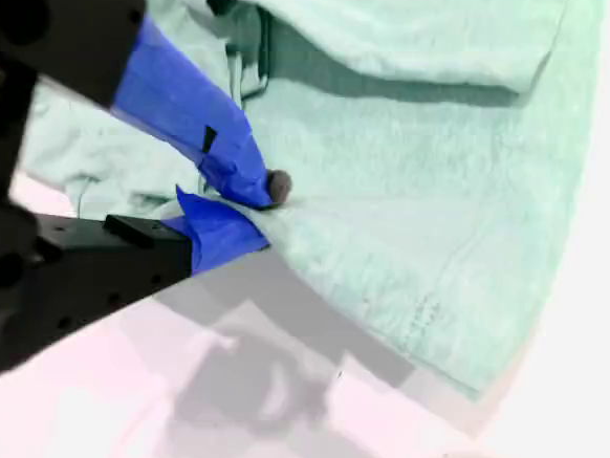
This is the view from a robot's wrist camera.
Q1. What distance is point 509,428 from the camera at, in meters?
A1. 0.133

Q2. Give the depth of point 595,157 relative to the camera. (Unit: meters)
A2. 0.139

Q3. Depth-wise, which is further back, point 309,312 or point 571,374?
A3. point 309,312

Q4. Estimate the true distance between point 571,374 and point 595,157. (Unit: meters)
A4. 0.072

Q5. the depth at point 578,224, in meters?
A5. 0.136

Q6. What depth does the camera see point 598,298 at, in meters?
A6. 0.131

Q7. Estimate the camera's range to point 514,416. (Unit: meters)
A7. 0.133

